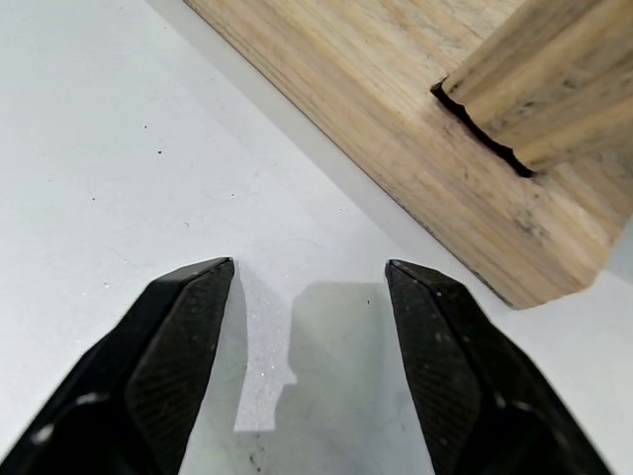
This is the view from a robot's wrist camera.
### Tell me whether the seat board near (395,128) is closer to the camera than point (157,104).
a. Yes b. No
a

